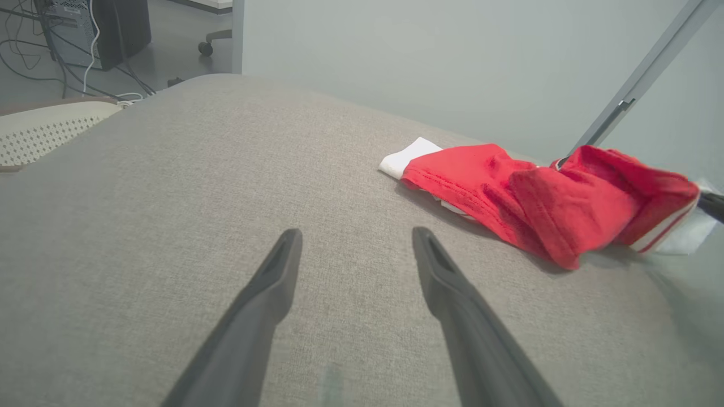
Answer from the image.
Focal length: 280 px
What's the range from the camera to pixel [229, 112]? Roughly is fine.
327 millimetres
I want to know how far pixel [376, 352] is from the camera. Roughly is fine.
174 millimetres
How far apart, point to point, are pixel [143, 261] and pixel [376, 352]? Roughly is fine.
158 millimetres
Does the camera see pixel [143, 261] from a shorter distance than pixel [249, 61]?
Yes
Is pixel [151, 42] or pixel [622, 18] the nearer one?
Pixel [622, 18]
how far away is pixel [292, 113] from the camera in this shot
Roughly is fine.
362 millimetres
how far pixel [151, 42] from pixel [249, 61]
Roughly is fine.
1321 millimetres
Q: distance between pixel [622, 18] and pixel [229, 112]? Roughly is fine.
861 millimetres
